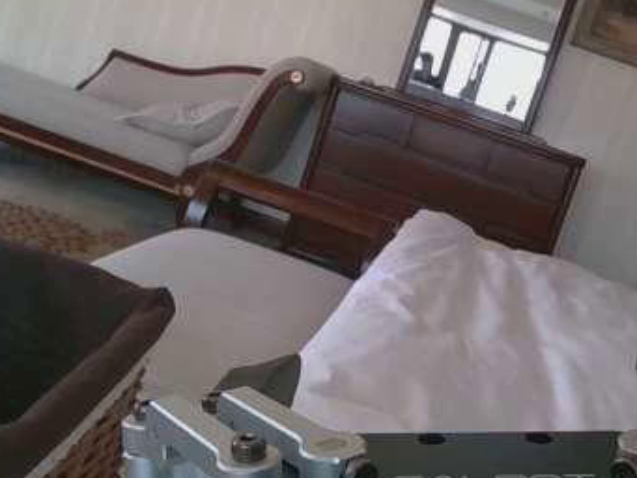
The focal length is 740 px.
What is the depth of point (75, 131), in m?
2.942
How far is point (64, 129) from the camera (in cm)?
294.6
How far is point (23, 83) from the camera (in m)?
3.113
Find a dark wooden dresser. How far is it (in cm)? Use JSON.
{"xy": [396, 154], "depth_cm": 315.9}
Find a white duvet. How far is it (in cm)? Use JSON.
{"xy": [447, 303], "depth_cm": 99.0}
